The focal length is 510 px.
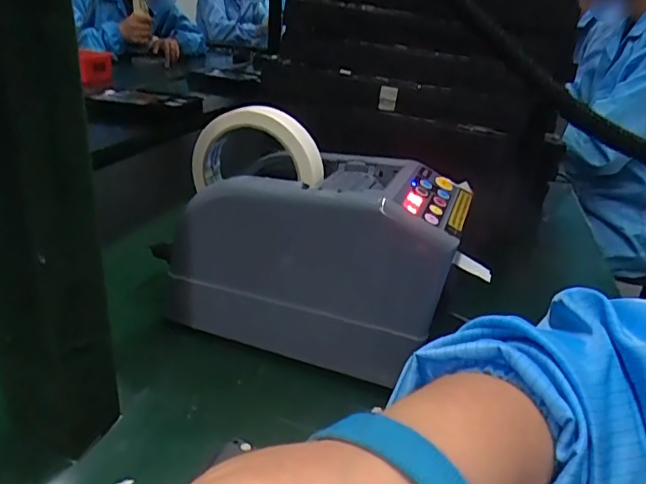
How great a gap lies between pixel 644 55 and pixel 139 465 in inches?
45.79

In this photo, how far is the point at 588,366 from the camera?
22.4cm

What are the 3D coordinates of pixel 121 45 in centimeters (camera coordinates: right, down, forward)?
(-62.7, -60.9, 159.2)

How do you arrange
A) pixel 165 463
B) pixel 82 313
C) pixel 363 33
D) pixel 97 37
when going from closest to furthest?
pixel 82 313 < pixel 165 463 < pixel 363 33 < pixel 97 37

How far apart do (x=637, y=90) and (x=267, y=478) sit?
116.4 centimetres

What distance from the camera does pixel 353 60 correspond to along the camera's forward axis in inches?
17.88

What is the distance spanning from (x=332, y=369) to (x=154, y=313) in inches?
6.09

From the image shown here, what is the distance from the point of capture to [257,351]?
14.64 inches

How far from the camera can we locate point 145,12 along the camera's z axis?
1.574 metres

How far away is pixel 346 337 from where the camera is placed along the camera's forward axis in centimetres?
34.3

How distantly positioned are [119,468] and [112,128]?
1050 mm

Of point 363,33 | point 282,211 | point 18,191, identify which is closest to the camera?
point 18,191

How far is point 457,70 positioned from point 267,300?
0.242 metres

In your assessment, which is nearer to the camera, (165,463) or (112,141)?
(165,463)

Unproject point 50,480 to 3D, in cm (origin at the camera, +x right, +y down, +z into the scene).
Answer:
(-14.1, 12.3, 26.5)

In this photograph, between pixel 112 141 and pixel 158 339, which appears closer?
pixel 158 339

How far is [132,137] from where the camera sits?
120.0cm

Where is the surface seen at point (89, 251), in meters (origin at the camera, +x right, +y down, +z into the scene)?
(-0.116, 0.005, 0.254)

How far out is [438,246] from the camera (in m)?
0.300

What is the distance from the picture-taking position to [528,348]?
24.3 centimetres

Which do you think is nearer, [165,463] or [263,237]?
[165,463]

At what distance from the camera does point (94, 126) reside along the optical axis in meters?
1.171

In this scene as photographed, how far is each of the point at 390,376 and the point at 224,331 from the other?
0.410 feet
